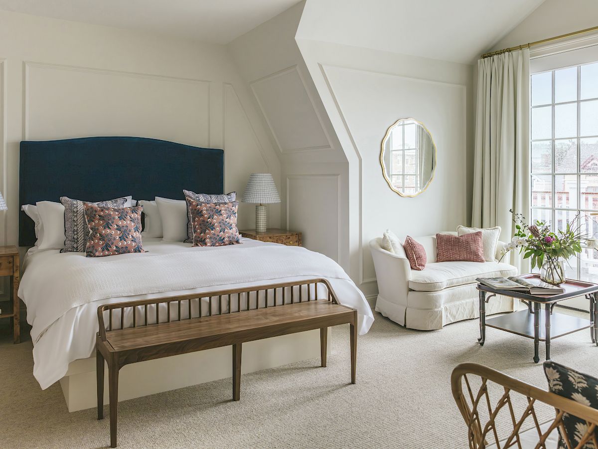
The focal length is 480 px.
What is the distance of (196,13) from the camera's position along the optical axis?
13.1 feet

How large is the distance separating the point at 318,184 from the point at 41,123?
8.19 ft

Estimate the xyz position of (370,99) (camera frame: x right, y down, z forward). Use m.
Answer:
(0.66, -1.17, 4.52)

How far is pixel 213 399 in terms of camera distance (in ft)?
8.67

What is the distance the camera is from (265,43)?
4355 millimetres

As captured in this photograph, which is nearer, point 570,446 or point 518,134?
point 570,446

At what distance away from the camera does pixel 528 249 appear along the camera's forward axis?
3.47 meters

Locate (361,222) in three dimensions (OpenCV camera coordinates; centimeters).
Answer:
(57, -2, 448)

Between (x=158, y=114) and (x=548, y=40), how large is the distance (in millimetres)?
3743

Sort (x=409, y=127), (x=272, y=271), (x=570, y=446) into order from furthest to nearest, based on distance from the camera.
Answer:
(x=409, y=127)
(x=272, y=271)
(x=570, y=446)

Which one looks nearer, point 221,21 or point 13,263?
point 13,263

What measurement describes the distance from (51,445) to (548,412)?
2417mm

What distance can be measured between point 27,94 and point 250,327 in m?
2.96

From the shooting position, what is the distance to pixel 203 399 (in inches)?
104

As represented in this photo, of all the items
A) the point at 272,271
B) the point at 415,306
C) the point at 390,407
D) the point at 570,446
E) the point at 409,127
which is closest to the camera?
the point at 570,446

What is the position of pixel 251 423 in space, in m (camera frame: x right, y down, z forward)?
(-0.23, 0.97, 2.37)

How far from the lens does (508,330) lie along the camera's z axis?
334 cm

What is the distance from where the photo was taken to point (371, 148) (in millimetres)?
4539

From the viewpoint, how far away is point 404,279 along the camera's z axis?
12.8 feet

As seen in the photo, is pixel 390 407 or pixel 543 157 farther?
pixel 543 157

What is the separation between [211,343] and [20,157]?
106 inches

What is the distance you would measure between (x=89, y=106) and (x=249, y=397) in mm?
2995

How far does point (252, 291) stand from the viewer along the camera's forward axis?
9.53 feet
